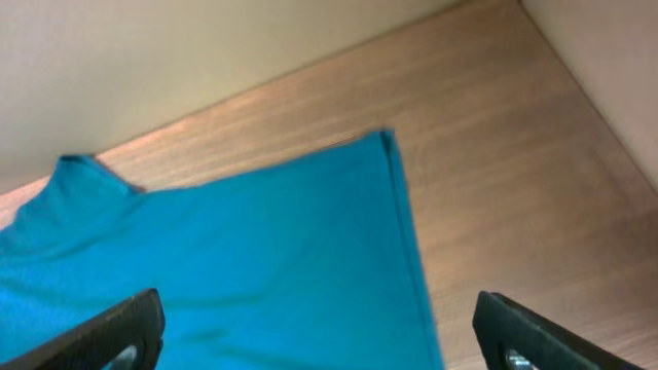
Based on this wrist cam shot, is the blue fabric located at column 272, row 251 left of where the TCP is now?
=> yes
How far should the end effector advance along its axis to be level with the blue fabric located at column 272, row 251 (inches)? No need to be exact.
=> 12 in
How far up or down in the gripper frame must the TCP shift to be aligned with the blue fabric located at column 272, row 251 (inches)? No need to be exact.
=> down: 8 in
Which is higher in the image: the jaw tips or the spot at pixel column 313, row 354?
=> the jaw tips
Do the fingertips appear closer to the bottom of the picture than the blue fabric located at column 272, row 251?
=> yes
